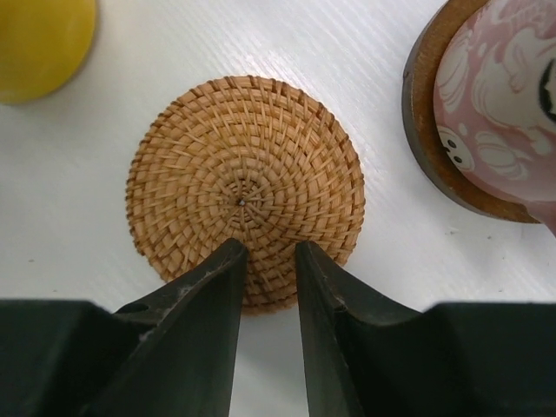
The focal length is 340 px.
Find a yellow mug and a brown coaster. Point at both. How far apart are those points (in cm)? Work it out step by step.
Yellow mug: pixel (45, 34), depth ≈ 12.5 cm
Brown coaster: pixel (246, 160), depth ≈ 15.1 cm
Offset in the image plane ≈ 8.5 cm
Depth offset = 15.1 − 12.5 = 2.6 cm
Straight-line distance = √(offset in the image plane² + depth offset²) = √(8.5² + 2.6²) = 8.9 cm
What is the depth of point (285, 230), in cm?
15.3
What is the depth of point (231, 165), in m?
0.152
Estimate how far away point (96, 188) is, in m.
0.158
